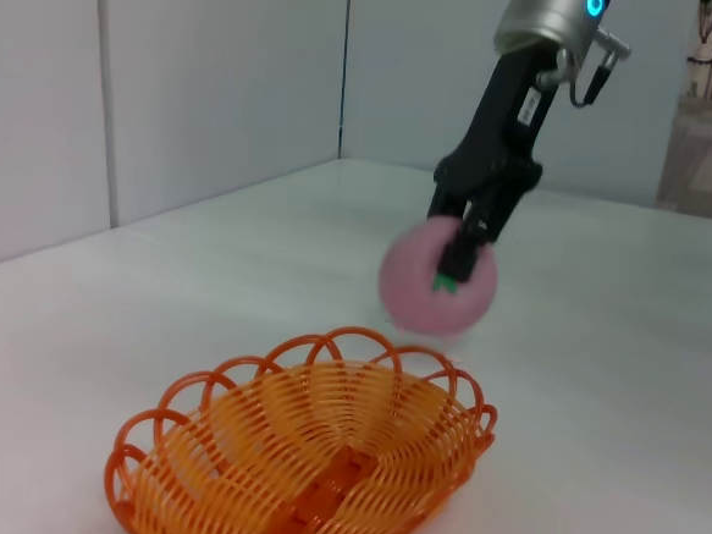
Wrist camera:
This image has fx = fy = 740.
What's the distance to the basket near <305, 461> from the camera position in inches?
~12.2 in
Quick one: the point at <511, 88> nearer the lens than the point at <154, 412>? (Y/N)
N
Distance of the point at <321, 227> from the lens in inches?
~25.6 in
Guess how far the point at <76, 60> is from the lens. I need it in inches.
~21.3 in
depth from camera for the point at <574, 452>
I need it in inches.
~13.6 in
